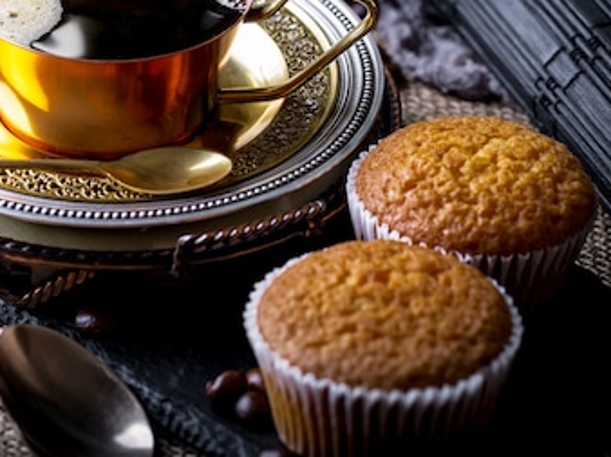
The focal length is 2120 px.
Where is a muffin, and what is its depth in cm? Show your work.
Location: (478, 199)
Endpoints: (353, 163), (588, 230)
Apparent size = √((588 - 353)² + (230 - 163)²) = 244 px
Real size ≈ 6.3 cm
Distance from the camera = focal length · real size / apparent size = 2120 · 6.3 / 244 = 54.7 cm
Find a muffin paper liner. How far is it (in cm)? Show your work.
Location: (501, 268)
Endpoints: (347, 206), (564, 279)
Apparent size = √((564 - 347)² + (279 - 206)²) = 229 px
Real size ≈ 5.9 cm
Distance from the camera = focal length · real size / apparent size = 2120 · 5.9 / 229 = 54.6 cm
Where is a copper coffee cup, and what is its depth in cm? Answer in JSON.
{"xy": [127, 82], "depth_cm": 55.8}
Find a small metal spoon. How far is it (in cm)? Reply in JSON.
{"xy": [122, 172], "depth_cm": 56.5}
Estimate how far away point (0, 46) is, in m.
0.57
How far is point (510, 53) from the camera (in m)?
0.66
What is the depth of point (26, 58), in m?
0.56
